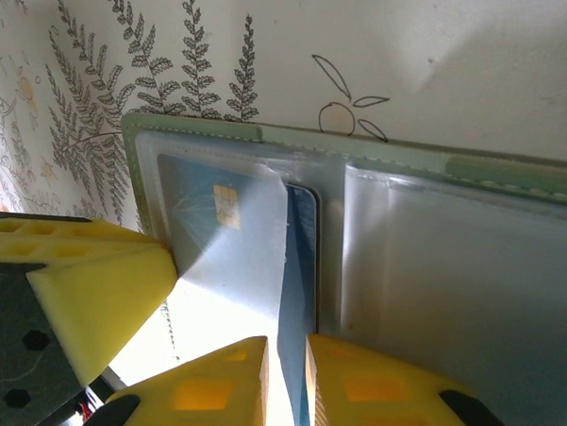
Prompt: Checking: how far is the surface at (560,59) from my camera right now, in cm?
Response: 4.9 centimetres

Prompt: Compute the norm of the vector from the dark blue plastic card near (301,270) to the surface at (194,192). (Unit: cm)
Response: 4.2 centimetres

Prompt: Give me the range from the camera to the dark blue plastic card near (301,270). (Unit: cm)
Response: 9.0 centimetres

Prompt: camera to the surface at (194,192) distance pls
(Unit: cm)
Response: 11.1 centimetres

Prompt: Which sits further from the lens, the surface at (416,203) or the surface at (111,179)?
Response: the surface at (111,179)

